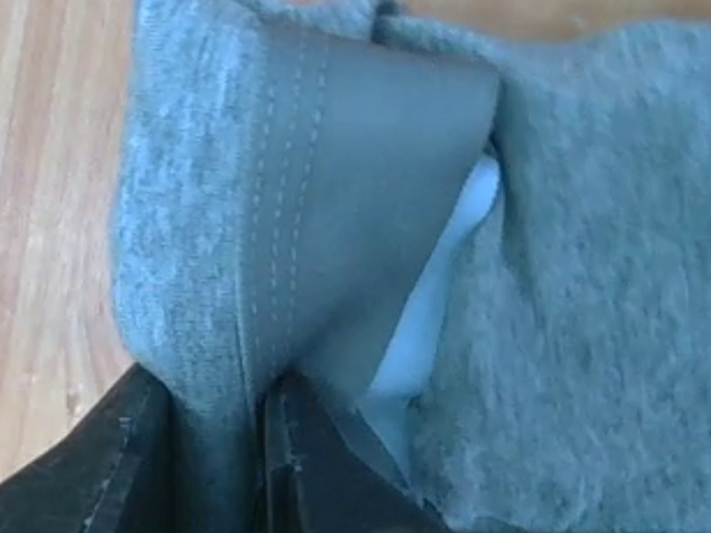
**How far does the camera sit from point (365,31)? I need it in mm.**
143 mm.

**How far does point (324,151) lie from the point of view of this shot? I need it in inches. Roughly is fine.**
5 in.

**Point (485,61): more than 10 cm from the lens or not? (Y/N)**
Y.

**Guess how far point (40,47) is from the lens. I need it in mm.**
156 mm.

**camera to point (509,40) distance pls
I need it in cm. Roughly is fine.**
15 cm.

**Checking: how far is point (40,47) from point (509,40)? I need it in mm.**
73 mm.

